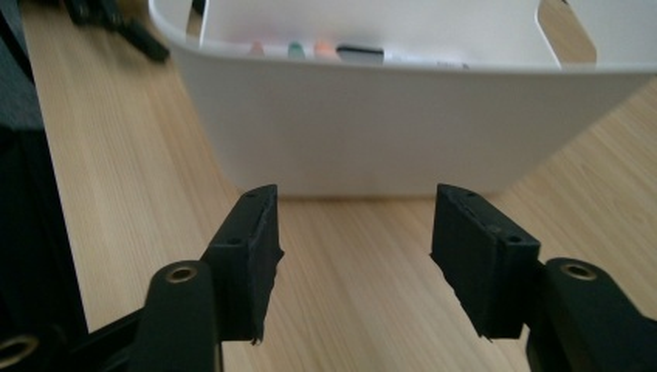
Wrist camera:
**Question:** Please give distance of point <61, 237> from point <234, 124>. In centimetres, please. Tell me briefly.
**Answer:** The vector from point <61, 237> to point <234, 124> has a length of 23.8 centimetres.

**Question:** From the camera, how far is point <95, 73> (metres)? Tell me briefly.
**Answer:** The camera sees point <95, 73> at a depth of 0.305 metres.

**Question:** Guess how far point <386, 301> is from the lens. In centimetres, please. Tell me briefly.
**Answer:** The distance from the camera to point <386, 301> is 23.8 centimetres.

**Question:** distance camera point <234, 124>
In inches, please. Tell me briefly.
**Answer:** In camera coordinates, point <234, 124> has a depth of 6.8 inches.

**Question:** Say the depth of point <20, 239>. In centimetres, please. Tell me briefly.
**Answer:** Relative to the camera, point <20, 239> sits at a depth of 28.1 centimetres.

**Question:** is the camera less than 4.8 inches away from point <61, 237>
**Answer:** nope

